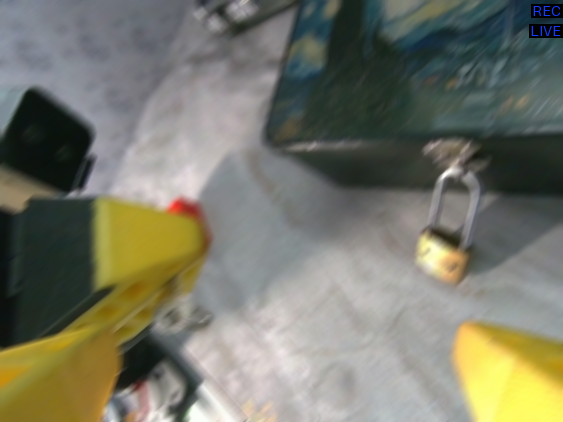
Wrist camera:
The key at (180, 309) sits six centimetres from the gripper's fingertips.
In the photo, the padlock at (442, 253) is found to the right of the gripper.
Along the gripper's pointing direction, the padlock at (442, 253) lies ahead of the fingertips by ten centimetres.
